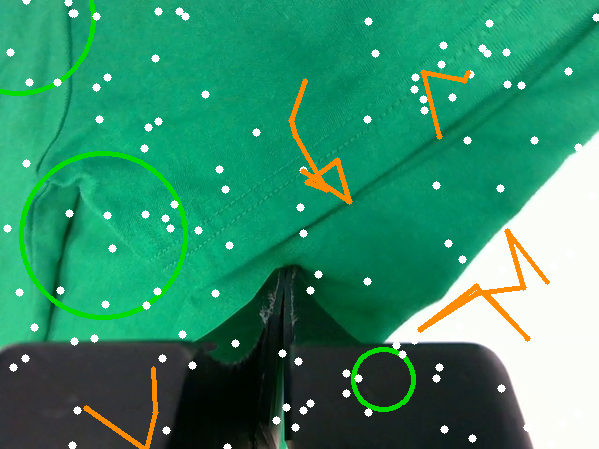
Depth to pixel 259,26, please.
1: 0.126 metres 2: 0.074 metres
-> 1
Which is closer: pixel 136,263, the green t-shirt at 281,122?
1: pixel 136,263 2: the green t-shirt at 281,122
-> 2
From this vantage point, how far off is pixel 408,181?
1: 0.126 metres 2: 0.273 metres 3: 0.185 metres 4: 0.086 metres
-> 1
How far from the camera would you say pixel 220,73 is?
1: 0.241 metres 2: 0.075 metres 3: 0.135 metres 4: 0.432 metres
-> 3
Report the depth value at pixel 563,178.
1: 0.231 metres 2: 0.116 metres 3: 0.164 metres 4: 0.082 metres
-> 2
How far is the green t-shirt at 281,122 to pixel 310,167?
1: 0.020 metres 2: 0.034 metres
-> 1
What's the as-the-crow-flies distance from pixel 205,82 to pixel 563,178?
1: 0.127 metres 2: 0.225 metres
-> 1
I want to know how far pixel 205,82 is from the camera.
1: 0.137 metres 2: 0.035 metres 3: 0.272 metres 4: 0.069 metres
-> 1
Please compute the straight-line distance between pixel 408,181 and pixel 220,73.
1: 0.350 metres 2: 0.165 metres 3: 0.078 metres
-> 3
